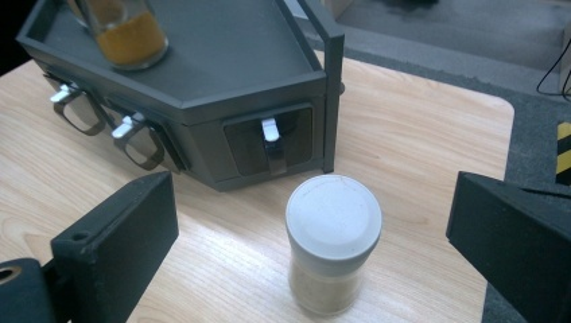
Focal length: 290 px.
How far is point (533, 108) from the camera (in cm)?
136.9
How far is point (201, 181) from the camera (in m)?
0.42
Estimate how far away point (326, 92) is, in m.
0.32
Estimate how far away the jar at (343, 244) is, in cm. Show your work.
Real span ~ 6.0 cm
Edges: (291, 244), (375, 244)
Span in pixels = 375 - 291 = 84 px
Distance = focal length * real span / span in pixels = 290 * 6.0 / 84 = 20.7 cm
